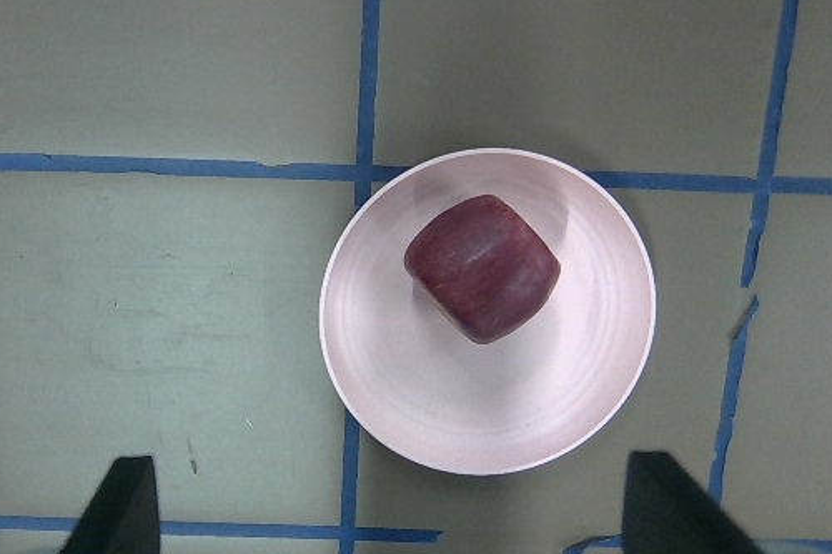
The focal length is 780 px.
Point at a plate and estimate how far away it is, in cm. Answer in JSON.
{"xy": [486, 403], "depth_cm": 49.1}
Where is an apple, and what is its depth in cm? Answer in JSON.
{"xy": [481, 268], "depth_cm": 40.5}
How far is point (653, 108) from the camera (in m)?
0.455
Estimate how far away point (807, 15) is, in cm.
44.3
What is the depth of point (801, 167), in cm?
46.2
